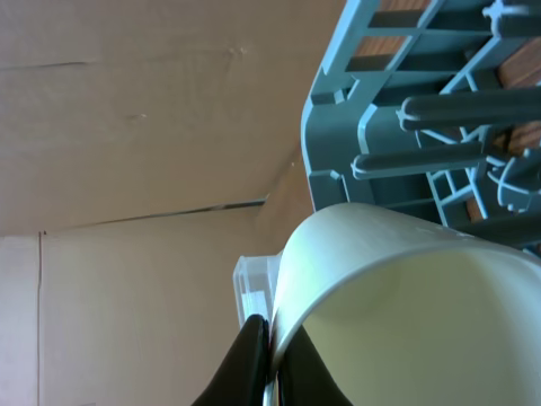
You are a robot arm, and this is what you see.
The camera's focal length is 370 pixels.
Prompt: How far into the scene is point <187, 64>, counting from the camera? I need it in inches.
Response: 13.1

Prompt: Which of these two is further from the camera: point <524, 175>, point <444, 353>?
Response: point <524, 175>

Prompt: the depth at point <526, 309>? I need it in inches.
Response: 4.1

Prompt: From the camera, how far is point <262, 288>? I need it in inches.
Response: 28.5

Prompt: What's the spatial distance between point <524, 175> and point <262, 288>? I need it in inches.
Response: 23.5

